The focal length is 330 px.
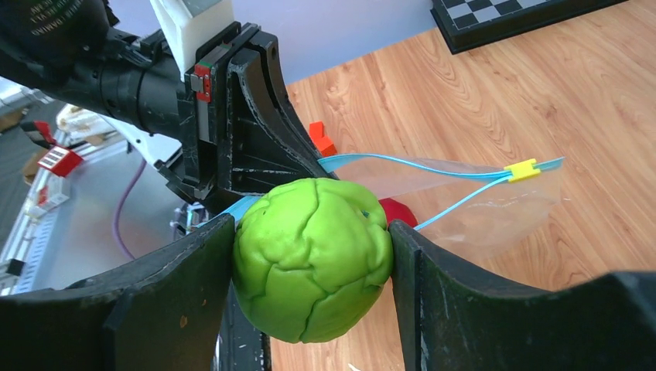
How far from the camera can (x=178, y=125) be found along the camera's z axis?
201 mm

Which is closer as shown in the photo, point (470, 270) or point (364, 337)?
point (470, 270)

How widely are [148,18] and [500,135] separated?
639mm

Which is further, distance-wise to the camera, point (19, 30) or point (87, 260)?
point (87, 260)

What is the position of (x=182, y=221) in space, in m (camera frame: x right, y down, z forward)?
(-0.253, 0.067, 0.587)

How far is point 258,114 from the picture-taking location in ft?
0.62

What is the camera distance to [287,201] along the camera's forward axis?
12.4 cm

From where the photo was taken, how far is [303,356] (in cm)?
40.6

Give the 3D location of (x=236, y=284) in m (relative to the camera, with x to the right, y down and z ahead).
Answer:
(-0.034, 0.039, 0.129)

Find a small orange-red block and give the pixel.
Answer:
[320, 139]

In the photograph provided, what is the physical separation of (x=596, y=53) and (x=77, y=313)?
68.1 centimetres

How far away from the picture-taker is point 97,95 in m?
0.20

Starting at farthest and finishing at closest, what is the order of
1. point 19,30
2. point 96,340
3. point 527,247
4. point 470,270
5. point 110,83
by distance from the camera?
point 527,247
point 110,83
point 19,30
point 470,270
point 96,340

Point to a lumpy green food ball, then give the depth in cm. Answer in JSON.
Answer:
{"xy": [313, 247], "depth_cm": 11.3}

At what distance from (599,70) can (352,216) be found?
570 mm

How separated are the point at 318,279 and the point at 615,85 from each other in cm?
57.4

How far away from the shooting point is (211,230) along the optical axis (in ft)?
0.40

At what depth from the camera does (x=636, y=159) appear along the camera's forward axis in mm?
406

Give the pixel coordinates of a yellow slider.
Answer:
(522, 169)

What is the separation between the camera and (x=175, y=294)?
91mm
